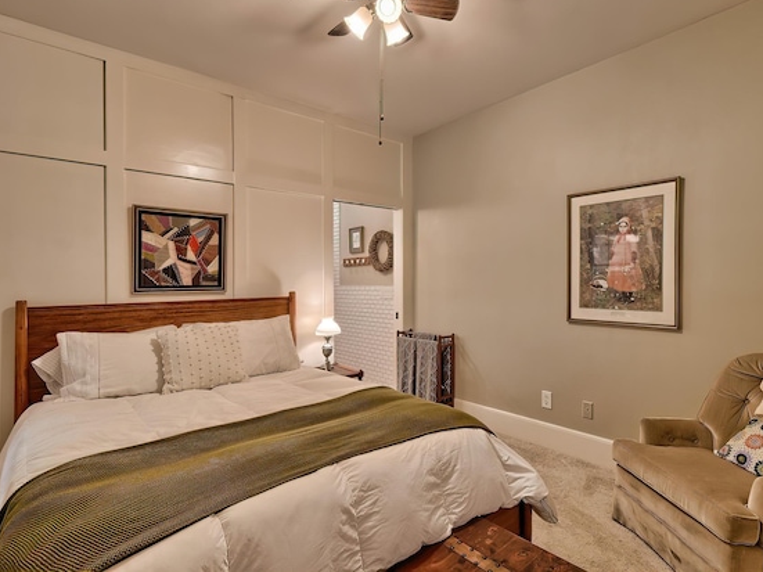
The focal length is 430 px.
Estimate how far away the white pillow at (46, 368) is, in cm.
247.3
